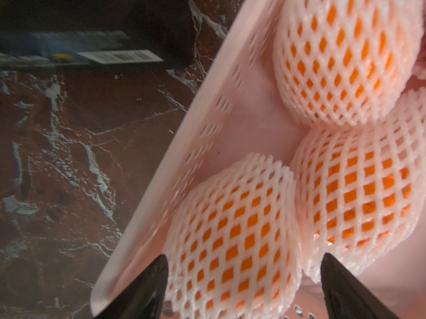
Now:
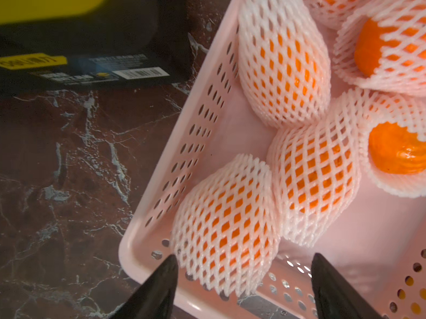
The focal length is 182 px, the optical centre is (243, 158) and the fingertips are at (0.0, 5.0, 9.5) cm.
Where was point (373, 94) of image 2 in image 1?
out of view
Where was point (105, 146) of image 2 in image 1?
[80, 150]
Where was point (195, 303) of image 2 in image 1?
out of view
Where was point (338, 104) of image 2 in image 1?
[403, 105]
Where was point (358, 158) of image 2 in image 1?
[424, 187]
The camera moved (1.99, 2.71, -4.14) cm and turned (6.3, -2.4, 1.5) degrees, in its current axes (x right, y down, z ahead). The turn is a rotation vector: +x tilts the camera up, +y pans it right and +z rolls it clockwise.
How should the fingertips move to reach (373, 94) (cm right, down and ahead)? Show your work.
Match in image 1: out of view, so can't triangulate
Depth by eye ≈ 13.7 cm
Right of the camera ≈ 9.8 cm
Down from the camera ≈ -4.5 cm
From the fingertips = (right, down, depth) - fingertips = (9.8, -4.5, 13.7) - (0.0, 5.0, 9.5) = (9.8, -9.5, 4.2) cm
Between the fingers? no
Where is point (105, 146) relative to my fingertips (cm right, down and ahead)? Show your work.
Match in image 1: (80, 150)
Lens distortion: small
Without the rotation = (80, 150) rotated by (-6.3, 2.4, -1.5) degrees = (93, 174)
Disparity in y = 174 - 146 = 28 px
Pixels from centre = 174 - 158 = 16 px
Depth = (focal length * move down - pixels from centre * move ahead) / disparity = (182 * 2.71 - 16 * (-4.14)) / 28 = (493.22 - (-66.24)) / 28 = 559.46 / 28 = 20.0 cm
Right of the camera = (x - centre x) * depth / focal length = (105 - 243) * 20.0 / 182 = -15.2 cm
Down from the camera = (y - centre y) * depth / focal length = (146 - 158) * 20.0 / 182 = -1.3 cm
From the fingertips = (right, down, depth) - fingertips = (-15.2, -1.3, 20.0) - (0.0, 5.0, 9.5) = (-15.2, -6.3, 10.5) cm
Between the fingers? no
